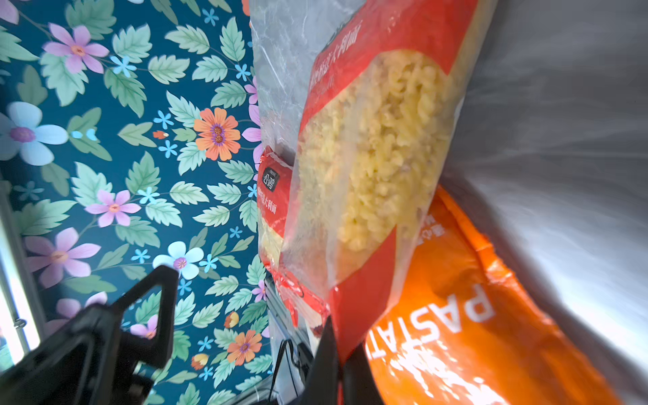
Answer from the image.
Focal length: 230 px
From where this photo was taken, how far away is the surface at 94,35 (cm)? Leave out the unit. 37.3
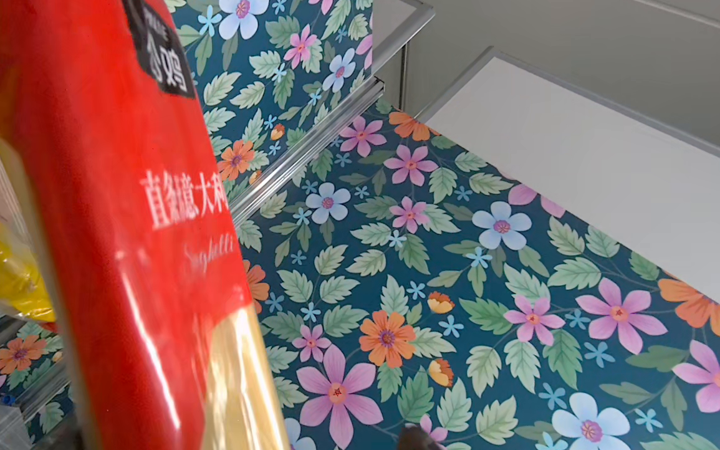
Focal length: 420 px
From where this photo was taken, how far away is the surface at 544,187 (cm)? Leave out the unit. 87.0
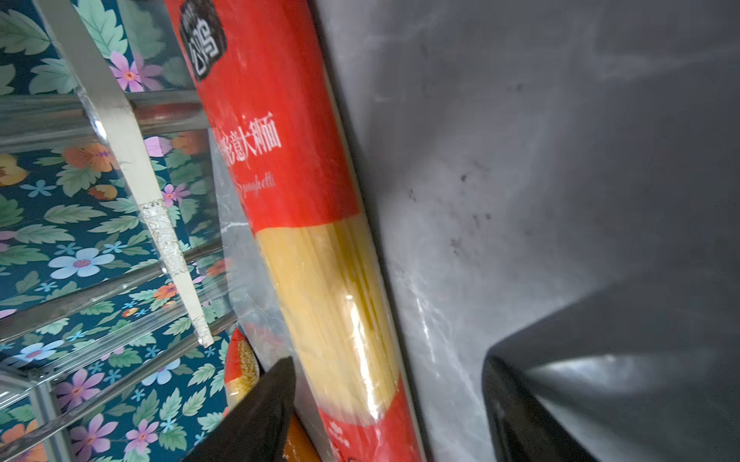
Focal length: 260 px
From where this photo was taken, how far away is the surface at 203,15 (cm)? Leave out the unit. 9.0
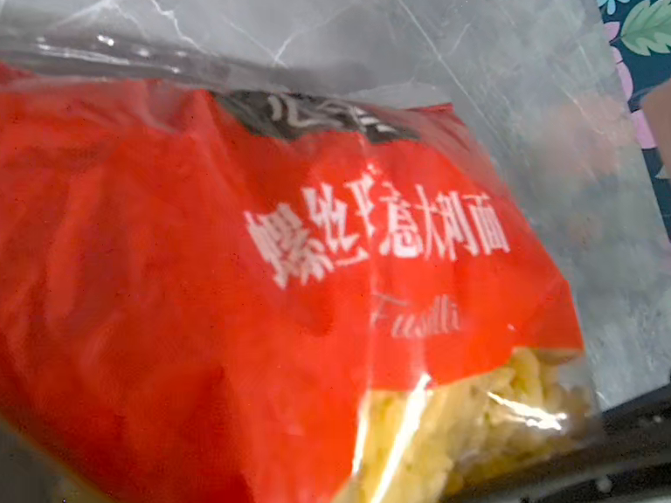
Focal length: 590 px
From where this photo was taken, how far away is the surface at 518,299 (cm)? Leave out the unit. 14.8
